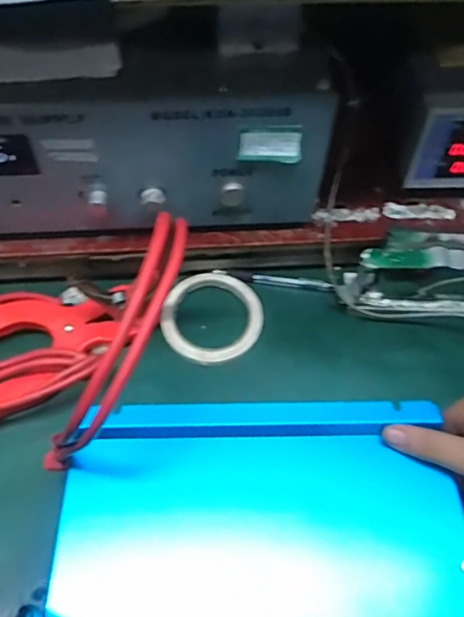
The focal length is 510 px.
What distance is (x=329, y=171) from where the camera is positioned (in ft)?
1.553

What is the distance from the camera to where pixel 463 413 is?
0.373 m

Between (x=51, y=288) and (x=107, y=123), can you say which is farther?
(x=51, y=288)

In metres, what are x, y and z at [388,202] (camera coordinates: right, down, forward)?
(0.161, -0.110, 0.533)

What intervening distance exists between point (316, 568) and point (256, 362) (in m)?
0.177

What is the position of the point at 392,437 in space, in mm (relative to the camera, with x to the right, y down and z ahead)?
(113, 90, 365)

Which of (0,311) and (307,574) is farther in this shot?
(0,311)

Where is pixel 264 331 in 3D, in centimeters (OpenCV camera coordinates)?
(3.1, 2.1, 49.2)

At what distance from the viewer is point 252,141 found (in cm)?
41.0

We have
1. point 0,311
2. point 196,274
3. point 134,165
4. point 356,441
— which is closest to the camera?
point 356,441

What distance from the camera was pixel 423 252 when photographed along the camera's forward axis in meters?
0.456

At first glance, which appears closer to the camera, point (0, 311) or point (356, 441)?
point (356, 441)

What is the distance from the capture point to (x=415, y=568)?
35.5cm

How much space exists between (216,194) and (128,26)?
15.5cm

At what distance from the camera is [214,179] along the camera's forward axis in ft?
1.453

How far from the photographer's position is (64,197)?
44.4 centimetres

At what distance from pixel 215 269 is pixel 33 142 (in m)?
0.212

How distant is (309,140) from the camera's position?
0.410 meters

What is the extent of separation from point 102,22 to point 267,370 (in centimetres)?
33.0

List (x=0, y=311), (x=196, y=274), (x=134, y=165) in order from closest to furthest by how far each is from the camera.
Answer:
(x=134, y=165) < (x=0, y=311) < (x=196, y=274)

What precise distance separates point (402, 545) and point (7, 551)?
0.297 m

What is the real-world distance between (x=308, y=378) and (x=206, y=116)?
242 millimetres

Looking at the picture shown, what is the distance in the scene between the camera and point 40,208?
453mm
